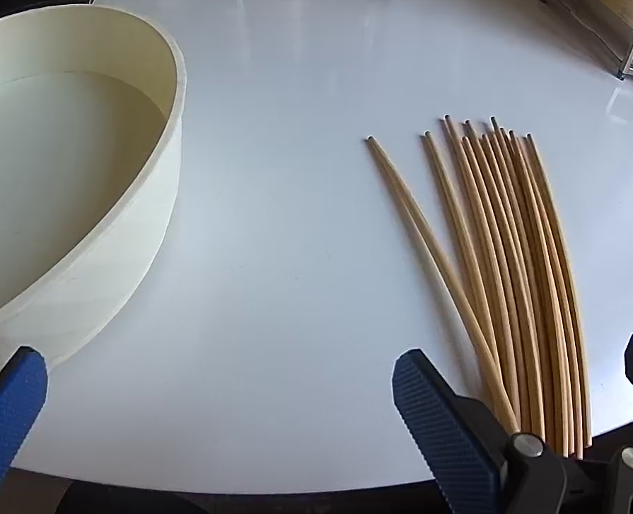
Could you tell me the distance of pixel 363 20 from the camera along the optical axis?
1.324 ft

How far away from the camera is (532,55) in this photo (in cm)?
41.0

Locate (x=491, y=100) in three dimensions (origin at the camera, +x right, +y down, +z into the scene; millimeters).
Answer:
(161, -132, 344)

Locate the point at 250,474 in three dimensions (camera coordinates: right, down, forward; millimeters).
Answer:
(-25, 95, 171)

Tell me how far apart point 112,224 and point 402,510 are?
6.85 inches

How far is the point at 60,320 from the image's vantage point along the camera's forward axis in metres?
0.14

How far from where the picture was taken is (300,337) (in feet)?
0.69

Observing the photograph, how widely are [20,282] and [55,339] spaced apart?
57mm

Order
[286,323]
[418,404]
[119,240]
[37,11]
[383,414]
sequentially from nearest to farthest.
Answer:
[418,404] < [119,240] < [383,414] < [286,323] < [37,11]

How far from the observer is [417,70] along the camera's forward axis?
13.98 inches

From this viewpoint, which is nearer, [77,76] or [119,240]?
[119,240]

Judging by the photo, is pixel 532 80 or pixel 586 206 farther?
pixel 532 80

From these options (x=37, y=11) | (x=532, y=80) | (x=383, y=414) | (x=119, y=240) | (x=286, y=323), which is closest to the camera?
(x=119, y=240)

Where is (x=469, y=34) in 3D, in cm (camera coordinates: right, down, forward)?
(18.3, -23.8, 41.6)

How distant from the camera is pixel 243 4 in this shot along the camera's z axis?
40.8 centimetres

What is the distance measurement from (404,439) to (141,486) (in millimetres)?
120

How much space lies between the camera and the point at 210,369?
19.5 cm

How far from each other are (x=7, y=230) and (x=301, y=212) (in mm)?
170

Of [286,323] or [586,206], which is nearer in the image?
[286,323]

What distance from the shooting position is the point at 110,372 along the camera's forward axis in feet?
0.61

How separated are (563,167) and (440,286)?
0.569ft

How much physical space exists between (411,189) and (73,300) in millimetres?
208

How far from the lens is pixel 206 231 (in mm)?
238
